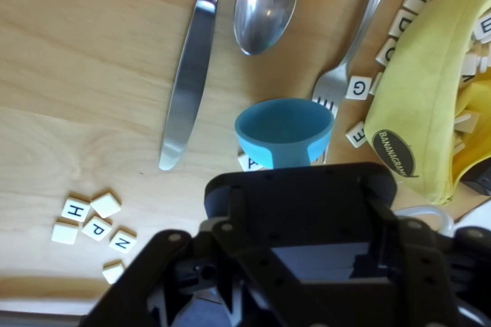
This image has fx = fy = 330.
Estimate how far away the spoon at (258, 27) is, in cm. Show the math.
Physical size ~ 3.8 cm
Opposite edges: (233, 27), (286, 27)
Size in the image = 286 - 233 = 53 px
Depth = focal length * physical size / size in the image = 330 * 3.8 / 53 = 23.7 cm
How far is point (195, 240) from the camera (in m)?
0.122
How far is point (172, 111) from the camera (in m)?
0.258
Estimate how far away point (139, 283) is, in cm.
9.3
